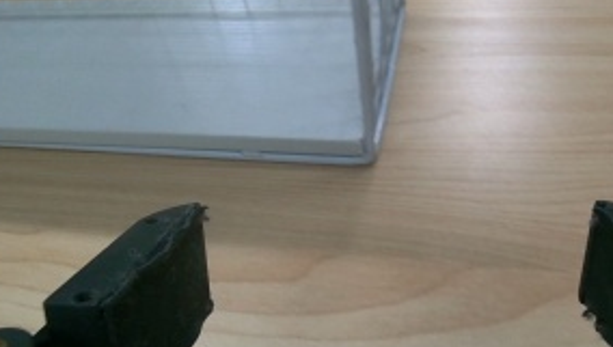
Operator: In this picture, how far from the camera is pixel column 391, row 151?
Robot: 22.3 centimetres
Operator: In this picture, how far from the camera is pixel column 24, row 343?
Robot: 6.4 centimetres
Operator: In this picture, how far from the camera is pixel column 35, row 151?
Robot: 27.2 centimetres
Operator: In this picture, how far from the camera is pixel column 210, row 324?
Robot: 17.4 centimetres
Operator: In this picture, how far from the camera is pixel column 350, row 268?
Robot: 18.0 centimetres
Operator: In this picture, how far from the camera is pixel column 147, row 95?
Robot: 26.5 centimetres
